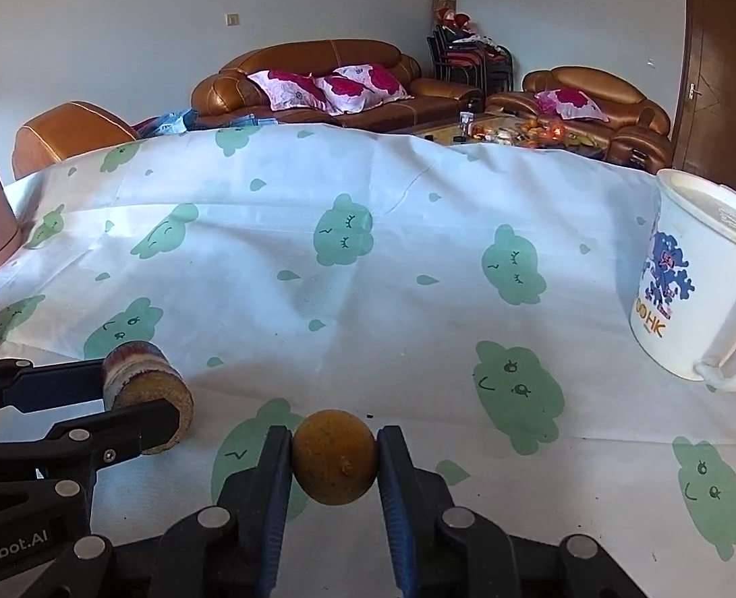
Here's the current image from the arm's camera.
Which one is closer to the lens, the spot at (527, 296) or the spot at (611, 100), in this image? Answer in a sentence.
The spot at (527, 296) is the nearer one.
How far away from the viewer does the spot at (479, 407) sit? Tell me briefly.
About 17.4 cm from the camera.
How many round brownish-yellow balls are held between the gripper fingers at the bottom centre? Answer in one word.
One
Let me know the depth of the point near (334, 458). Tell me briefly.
10.3 cm or so.
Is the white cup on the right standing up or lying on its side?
It is standing upright.
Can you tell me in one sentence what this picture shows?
Black robot grippers work over a white cloth printed with green cartoon faces, one holding a small brownish-yellow ball, with brown leather sofas in the room behind.
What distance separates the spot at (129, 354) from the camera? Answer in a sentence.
That's 15.1 cm.
